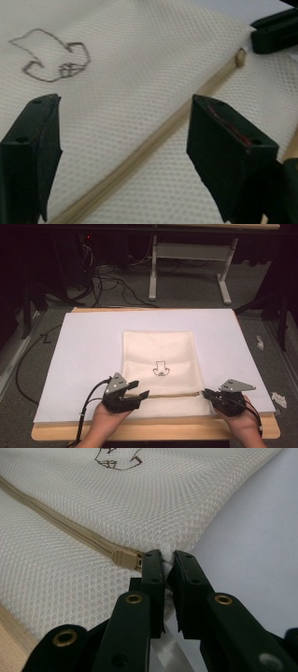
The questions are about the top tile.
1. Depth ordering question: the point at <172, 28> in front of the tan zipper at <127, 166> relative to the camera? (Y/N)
N.
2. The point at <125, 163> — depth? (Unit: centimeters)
About 18.4 cm.
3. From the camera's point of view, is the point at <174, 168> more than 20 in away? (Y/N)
N.
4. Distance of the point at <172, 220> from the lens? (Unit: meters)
About 0.169 m.
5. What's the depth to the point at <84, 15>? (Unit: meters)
About 0.286 m.
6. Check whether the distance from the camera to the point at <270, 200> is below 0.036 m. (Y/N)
N.
